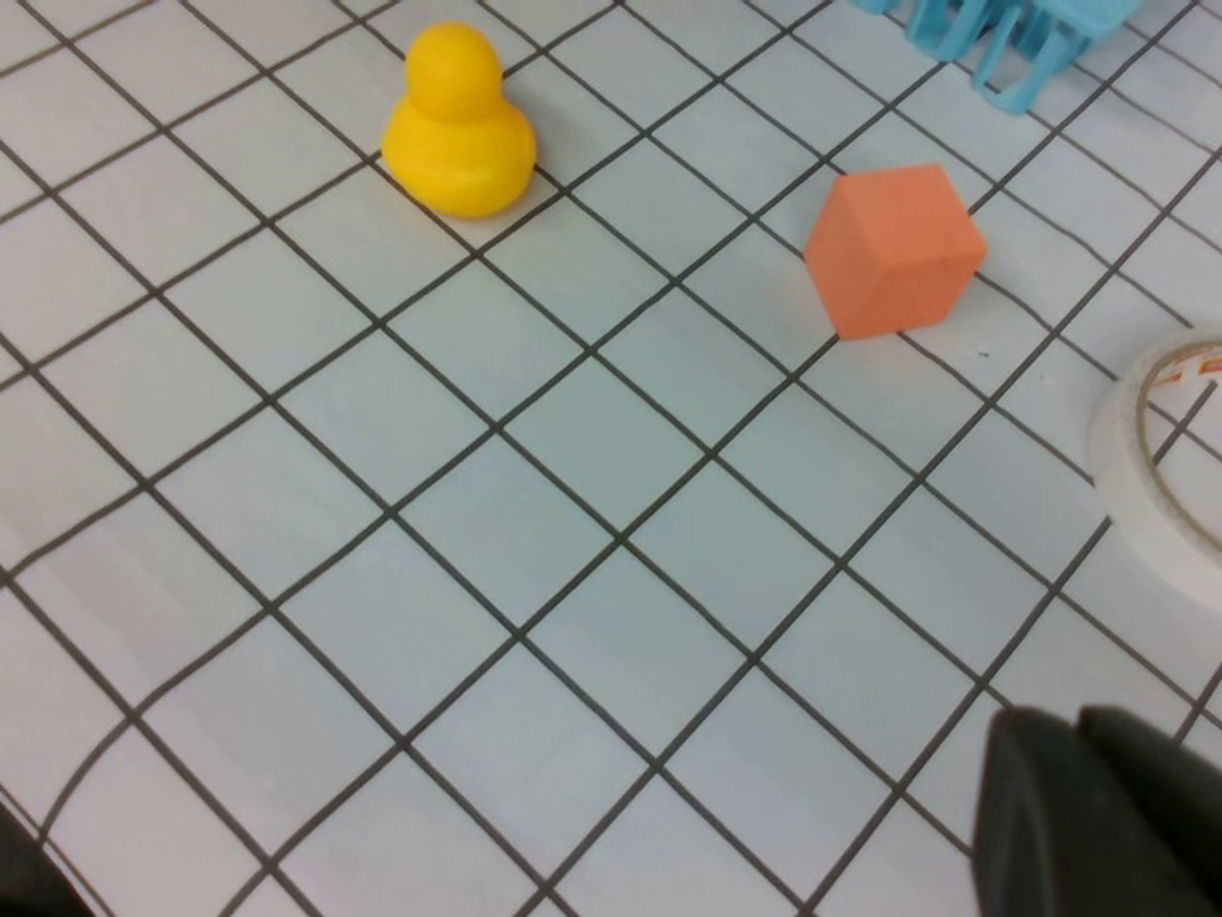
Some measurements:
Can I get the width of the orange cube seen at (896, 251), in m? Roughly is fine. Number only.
0.05
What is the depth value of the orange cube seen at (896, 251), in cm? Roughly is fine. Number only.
34
